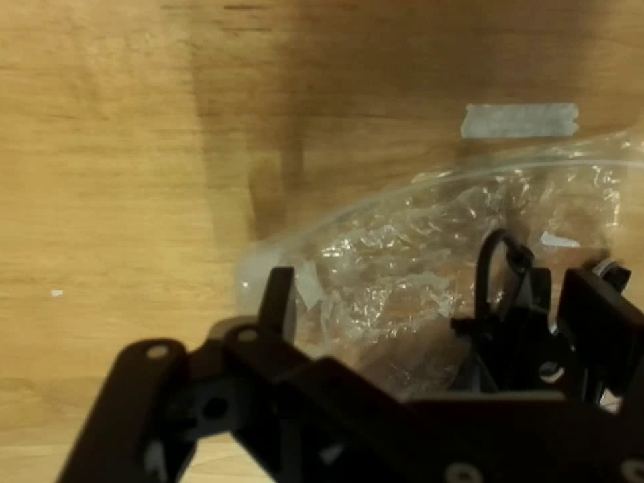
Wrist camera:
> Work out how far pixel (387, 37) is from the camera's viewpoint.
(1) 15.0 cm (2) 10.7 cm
1
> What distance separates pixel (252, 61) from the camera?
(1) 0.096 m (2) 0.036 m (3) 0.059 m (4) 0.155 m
4
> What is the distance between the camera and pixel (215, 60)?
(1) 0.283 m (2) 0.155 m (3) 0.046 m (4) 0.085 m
2
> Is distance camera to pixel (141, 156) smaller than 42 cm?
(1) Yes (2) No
1
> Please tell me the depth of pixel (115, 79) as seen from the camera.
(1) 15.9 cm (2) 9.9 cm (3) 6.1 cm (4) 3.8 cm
1
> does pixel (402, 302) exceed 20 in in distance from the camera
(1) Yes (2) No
2
